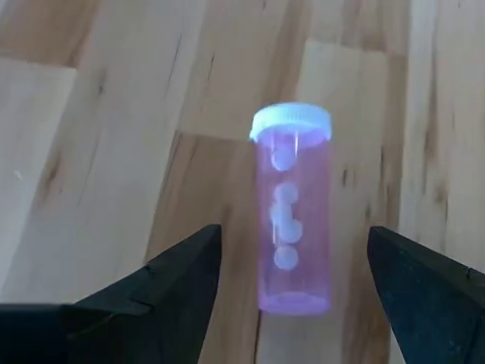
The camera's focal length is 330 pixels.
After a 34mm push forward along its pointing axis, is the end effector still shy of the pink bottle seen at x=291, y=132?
no
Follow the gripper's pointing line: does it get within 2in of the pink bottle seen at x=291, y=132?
yes
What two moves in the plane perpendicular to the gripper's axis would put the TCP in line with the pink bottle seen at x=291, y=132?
4mm left, 34mm up
